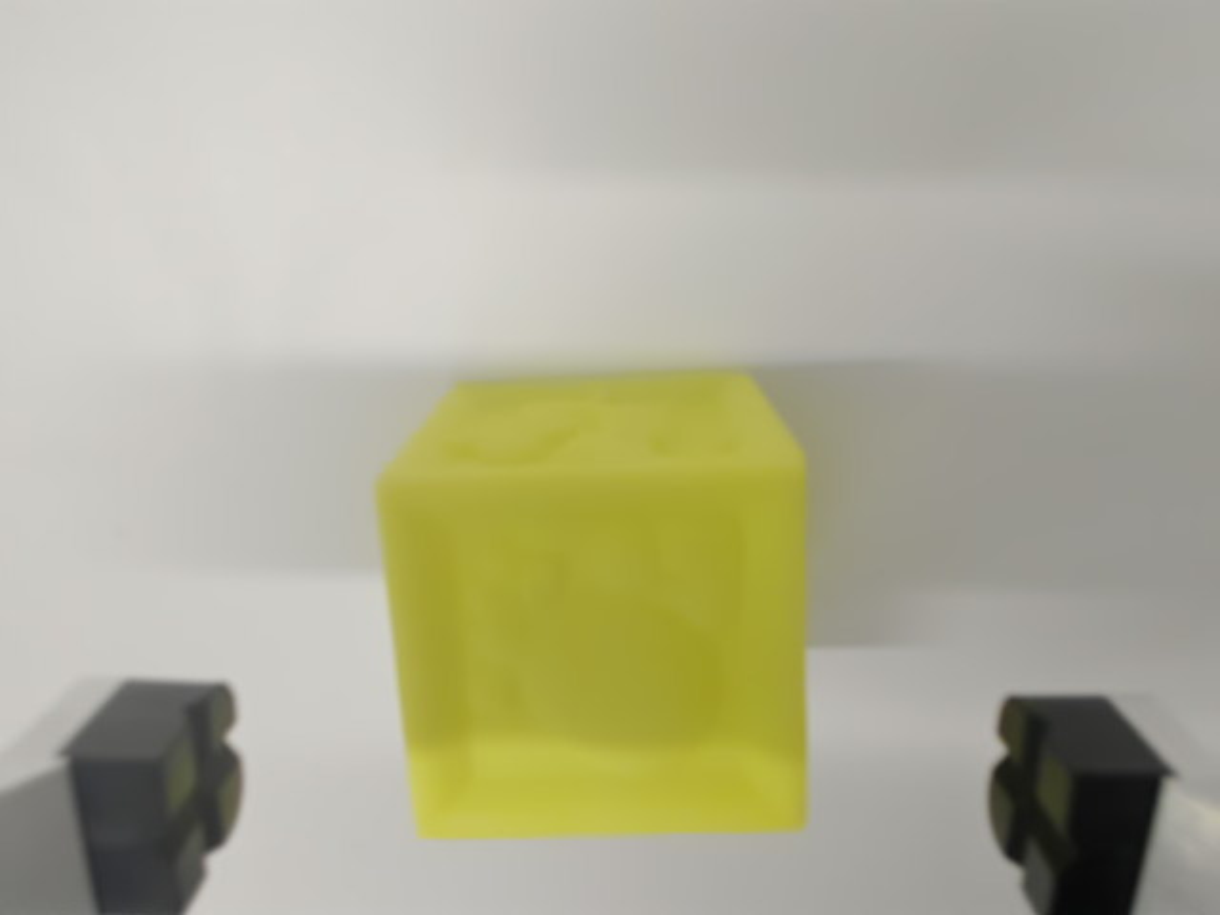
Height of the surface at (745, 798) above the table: 5.0 centimetres
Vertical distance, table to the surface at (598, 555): 4.7 centimetres
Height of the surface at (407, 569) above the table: 4.8 centimetres
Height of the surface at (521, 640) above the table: 4.7 centimetres
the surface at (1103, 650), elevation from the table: 0.0 centimetres
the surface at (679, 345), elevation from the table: 0.0 centimetres
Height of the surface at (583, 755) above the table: 4.8 centimetres
